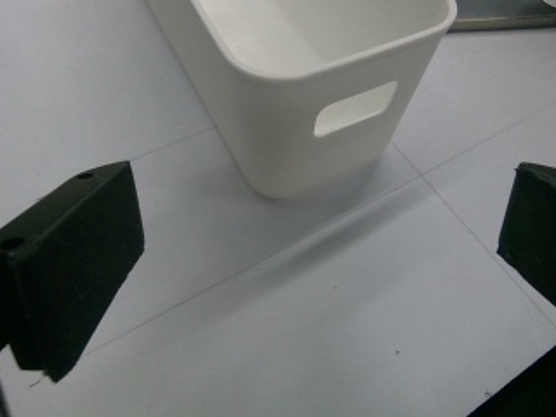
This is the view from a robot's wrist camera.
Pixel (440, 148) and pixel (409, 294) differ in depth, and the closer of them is pixel (409, 294).
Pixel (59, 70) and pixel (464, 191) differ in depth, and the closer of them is pixel (464, 191).
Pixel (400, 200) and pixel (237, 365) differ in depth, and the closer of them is pixel (237, 365).
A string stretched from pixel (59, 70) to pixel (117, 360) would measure 20 cm.
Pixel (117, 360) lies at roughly 17 cm from the camera.
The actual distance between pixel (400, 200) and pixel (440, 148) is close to 5 cm.
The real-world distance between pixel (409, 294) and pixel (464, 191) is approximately 7 cm.
